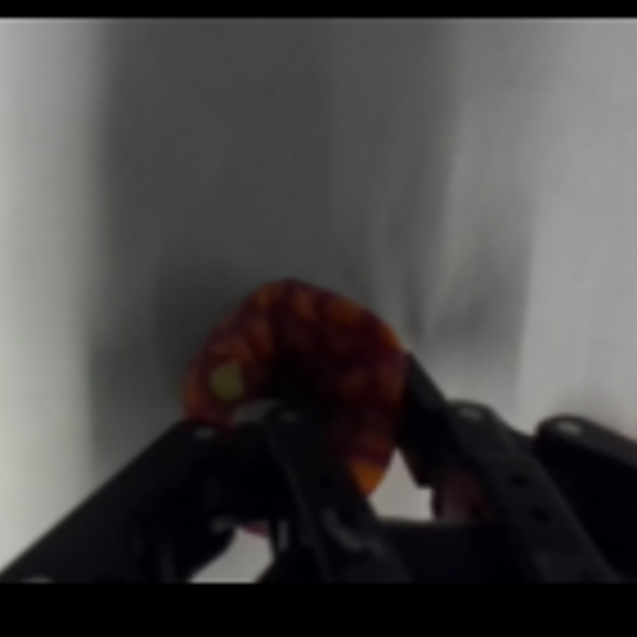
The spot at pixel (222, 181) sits 164 millimeters from the camera.
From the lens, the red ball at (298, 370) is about 141 millimeters away.
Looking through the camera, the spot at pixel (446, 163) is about 178 millimeters away.
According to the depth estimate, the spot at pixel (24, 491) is 168 millimeters from the camera.
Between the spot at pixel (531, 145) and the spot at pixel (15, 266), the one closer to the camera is the spot at pixel (15, 266).
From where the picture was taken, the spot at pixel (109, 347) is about 166 millimeters away.
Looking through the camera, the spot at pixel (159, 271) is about 165 millimeters away.
